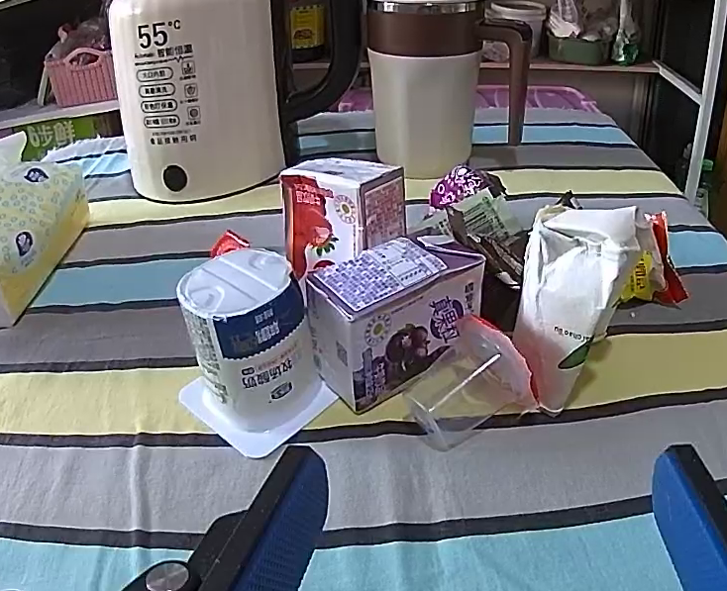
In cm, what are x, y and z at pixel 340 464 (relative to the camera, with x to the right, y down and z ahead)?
(-1.1, 6.6, 23.4)

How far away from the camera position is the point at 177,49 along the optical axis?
15.26 inches

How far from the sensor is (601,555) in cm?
18.5

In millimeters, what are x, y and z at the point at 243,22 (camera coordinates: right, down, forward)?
(-93, -191, 399)

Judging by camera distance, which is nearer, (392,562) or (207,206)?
(392,562)

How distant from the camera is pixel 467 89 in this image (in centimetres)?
41.9

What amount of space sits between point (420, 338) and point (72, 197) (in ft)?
0.948

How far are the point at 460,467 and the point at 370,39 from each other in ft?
1.026

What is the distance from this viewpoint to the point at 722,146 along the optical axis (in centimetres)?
115.5

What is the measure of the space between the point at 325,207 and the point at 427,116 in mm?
171

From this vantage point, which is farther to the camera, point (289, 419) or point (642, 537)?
point (289, 419)

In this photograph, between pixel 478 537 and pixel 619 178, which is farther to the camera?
pixel 619 178

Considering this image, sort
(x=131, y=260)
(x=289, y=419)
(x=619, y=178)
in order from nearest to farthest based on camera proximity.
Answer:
(x=289, y=419), (x=131, y=260), (x=619, y=178)

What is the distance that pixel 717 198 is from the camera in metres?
1.204

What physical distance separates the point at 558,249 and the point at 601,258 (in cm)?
1.8

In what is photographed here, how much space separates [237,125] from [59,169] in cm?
14.0

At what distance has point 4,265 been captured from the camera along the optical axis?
1.040ft

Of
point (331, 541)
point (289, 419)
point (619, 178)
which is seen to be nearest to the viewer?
point (331, 541)

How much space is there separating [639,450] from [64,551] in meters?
0.234

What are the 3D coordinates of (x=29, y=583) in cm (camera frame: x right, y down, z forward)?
(-13.5, 10.7, 19.1)

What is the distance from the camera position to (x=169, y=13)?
0.375m

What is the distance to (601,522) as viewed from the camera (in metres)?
0.196

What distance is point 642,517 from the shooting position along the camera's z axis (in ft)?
0.638
